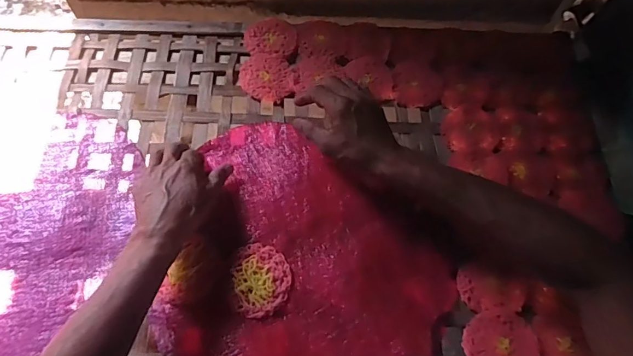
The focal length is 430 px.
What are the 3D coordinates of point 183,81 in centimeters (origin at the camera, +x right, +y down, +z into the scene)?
(-19.1, -13.9, 62.1)

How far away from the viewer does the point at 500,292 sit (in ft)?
1.637

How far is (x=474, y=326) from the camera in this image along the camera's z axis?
1.612ft

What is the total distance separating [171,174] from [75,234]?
15.4cm

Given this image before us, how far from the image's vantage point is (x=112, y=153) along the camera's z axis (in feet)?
1.853

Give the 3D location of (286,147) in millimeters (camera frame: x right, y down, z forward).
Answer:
(-40, -40, 570)

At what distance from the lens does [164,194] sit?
45.3 cm

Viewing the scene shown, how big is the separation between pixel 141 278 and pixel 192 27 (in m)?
0.407

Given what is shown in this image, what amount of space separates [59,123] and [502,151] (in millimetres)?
598

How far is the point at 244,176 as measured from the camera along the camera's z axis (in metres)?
0.548

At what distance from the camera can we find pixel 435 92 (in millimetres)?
623

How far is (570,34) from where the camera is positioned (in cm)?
67.6

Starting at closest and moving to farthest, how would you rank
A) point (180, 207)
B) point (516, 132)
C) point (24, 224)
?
point (180, 207)
point (24, 224)
point (516, 132)

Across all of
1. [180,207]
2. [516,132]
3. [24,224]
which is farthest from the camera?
[516,132]

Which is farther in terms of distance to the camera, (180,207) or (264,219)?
(264,219)

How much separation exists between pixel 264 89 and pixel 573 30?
1.572ft

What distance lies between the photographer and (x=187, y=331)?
467 mm

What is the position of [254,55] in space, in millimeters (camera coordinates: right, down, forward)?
(-91, -180, 636)

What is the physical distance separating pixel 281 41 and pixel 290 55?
0.025 metres

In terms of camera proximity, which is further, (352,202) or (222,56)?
(222,56)

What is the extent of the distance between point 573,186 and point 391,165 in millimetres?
284

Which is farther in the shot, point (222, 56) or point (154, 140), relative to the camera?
point (222, 56)

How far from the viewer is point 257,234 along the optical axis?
0.507 meters
